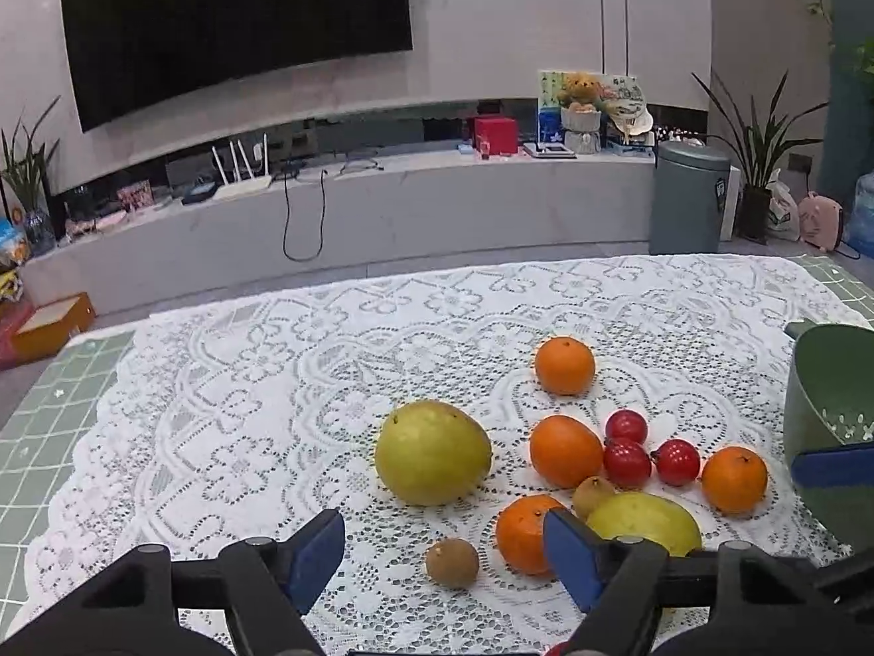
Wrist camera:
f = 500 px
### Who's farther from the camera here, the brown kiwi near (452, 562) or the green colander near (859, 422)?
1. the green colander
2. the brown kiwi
1

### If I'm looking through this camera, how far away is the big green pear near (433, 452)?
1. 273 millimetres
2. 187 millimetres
1

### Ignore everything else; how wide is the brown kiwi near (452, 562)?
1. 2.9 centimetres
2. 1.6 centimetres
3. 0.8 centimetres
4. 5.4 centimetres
1

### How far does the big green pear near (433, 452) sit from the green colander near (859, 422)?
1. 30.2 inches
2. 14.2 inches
2

